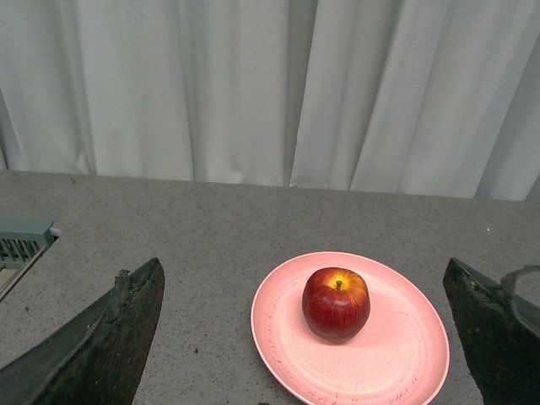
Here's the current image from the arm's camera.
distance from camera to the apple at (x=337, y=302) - 35.5 cm.
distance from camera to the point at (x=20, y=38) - 56.5 cm.
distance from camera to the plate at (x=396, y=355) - 38.2 cm.
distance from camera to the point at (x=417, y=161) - 67.5 cm.
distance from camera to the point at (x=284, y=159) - 67.6 cm.
